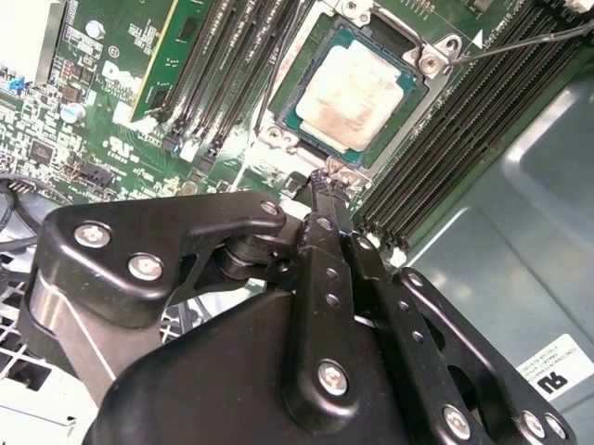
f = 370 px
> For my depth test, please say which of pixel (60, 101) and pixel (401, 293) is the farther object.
pixel (60, 101)
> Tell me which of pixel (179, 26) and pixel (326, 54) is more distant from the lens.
pixel (326, 54)
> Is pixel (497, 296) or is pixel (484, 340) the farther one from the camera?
pixel (497, 296)
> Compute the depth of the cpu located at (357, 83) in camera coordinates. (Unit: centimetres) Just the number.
17.7
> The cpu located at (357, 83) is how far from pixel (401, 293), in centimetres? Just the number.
11.5
